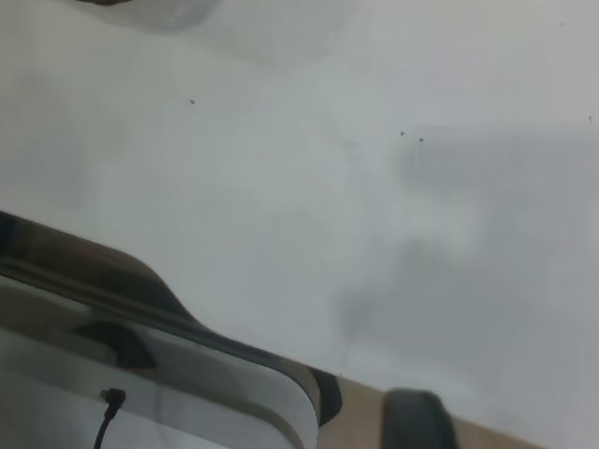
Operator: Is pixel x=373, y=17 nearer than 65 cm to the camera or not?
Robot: yes
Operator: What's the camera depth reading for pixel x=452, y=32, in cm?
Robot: 43.8 cm
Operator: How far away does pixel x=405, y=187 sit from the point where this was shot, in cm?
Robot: 44.6 cm
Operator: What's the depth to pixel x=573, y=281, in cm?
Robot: 44.4 cm
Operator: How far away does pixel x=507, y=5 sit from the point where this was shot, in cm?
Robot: 43.5 cm
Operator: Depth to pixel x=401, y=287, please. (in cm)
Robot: 45.0 cm
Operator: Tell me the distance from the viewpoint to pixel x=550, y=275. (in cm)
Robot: 44.4 cm
